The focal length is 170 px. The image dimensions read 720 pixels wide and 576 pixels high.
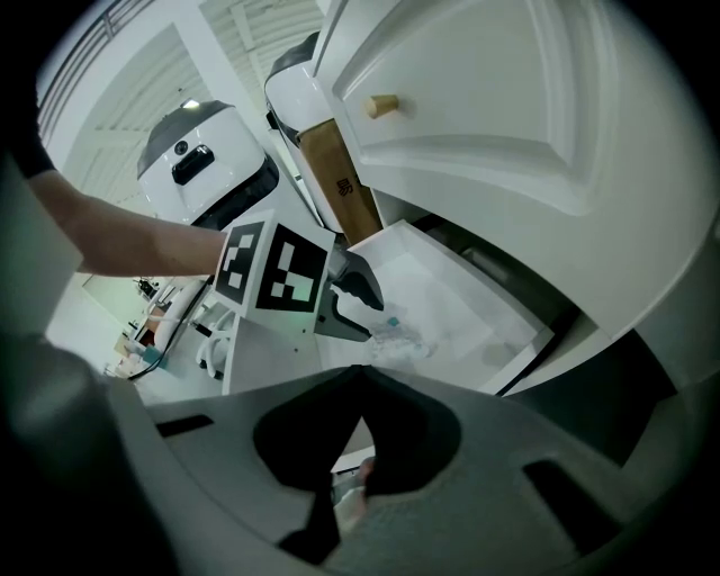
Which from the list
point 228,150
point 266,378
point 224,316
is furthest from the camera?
point 224,316

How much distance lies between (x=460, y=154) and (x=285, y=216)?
12.6 cm

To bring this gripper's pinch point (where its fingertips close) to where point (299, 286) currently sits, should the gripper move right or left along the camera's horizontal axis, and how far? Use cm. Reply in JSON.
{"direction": "left", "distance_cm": 3.7}

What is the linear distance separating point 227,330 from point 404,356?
132.3 cm

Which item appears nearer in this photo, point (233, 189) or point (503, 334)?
point (503, 334)

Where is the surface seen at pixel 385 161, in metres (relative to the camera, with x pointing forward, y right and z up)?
(0.188, 0.030, 0.156)

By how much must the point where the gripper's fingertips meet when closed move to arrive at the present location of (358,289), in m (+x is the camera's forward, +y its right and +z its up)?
(0.134, 0.002, 0.046)

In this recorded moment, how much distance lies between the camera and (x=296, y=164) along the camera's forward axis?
747mm

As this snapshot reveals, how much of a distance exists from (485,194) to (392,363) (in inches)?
10.20

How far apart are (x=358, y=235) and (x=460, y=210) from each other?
427mm

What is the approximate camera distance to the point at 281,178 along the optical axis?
2.120 feet

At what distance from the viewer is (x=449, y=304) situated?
0.29m

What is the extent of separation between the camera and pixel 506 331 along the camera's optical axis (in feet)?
0.63

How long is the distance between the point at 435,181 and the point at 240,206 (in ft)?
2.36

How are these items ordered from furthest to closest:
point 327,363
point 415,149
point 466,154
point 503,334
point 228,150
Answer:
point 228,150, point 327,363, point 503,334, point 415,149, point 466,154

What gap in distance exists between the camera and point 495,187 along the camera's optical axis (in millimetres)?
79

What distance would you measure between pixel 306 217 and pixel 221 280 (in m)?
0.79

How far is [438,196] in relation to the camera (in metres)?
0.14

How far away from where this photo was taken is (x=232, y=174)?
487 mm

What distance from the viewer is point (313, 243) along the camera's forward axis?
0.12 metres

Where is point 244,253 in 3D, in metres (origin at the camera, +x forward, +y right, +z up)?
(0.096, -0.075, 0.020)

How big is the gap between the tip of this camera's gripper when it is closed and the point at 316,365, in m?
0.23

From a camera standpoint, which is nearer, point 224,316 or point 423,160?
point 423,160

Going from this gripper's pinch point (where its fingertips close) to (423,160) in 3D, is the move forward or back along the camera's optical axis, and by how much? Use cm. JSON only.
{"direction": "forward", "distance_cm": 2.3}

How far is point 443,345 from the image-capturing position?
251 mm

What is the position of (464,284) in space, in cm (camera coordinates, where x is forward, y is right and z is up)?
(25.4, 16.6, 0.1)

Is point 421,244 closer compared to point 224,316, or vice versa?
point 421,244
